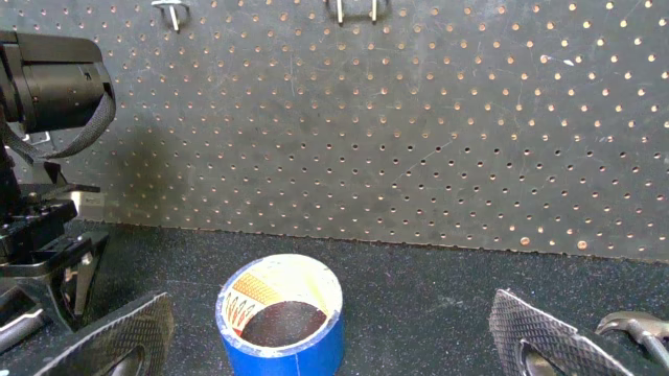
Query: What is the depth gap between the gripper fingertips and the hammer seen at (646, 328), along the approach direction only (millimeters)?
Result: 95 mm
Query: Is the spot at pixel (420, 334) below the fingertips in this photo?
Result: Yes
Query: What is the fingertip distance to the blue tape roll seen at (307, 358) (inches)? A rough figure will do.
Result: 5 in
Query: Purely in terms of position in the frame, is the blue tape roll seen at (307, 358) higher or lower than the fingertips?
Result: Lower
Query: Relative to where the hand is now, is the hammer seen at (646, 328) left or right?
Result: Right
